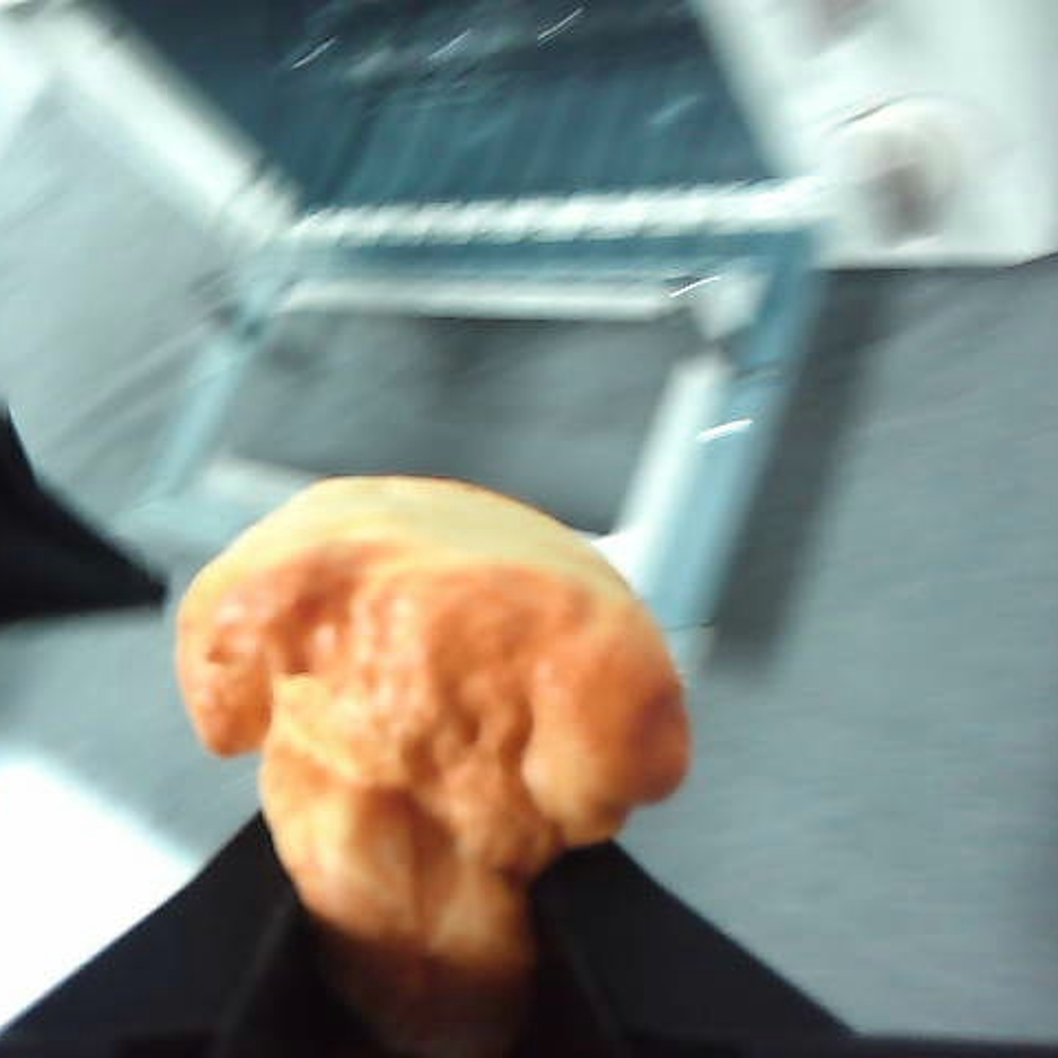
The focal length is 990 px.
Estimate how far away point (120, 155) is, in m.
0.740
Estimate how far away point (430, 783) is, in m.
0.079
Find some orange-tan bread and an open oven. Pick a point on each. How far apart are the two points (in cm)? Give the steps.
Orange-tan bread: pixel (430, 695), depth ≈ 7.8 cm
Open oven: pixel (530, 133), depth ≈ 46.1 cm
Gap in the image plane ≈ 20.2 cm
Depth gap = 46.1 - 7.8 = 38.3 cm
Distance = √(gap in the image plane² + depth gap²) = √(20.2² + 38.3²) = 43.3 cm
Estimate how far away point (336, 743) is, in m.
0.079
